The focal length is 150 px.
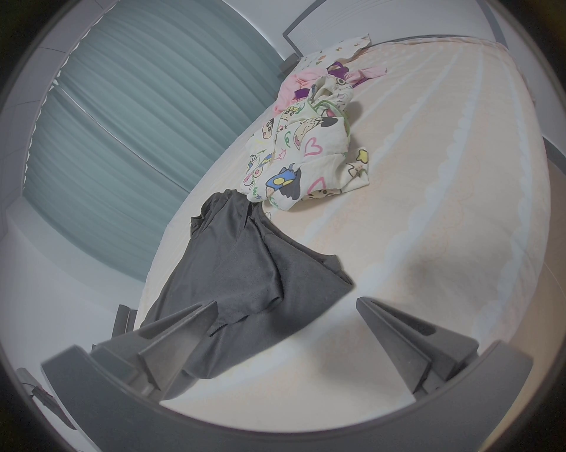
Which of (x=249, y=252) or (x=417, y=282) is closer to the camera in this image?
(x=417, y=282)

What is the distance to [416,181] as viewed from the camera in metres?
0.102

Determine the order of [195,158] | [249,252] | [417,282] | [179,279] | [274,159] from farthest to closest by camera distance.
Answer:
1. [195,158]
2. [179,279]
3. [274,159]
4. [249,252]
5. [417,282]

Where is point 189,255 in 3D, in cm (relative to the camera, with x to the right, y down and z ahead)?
(-22.1, 6.9, 32.4)

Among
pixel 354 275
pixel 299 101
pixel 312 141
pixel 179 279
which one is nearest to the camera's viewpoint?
pixel 354 275

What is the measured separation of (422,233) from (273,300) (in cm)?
13.1

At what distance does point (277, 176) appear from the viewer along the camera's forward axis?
17.1 cm

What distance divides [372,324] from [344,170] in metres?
0.132

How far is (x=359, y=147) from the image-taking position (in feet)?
0.556

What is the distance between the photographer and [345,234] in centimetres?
12.6

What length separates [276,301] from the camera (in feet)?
0.418

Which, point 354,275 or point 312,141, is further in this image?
point 312,141

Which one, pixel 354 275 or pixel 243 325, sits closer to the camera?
pixel 354 275

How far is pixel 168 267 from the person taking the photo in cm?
45.1

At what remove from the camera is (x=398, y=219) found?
0.332 feet

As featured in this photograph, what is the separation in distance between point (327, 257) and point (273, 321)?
0.072 m

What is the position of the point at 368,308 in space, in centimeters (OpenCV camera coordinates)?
(4.9, 4.7, 7.4)

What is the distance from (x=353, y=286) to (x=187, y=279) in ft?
0.990

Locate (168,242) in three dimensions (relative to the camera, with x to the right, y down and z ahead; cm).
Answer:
(-62.2, 8.7, 70.9)

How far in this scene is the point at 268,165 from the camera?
0.663 feet

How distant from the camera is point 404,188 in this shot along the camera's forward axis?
108 mm

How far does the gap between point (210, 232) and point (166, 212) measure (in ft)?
5.451

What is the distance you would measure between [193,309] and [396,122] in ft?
0.922
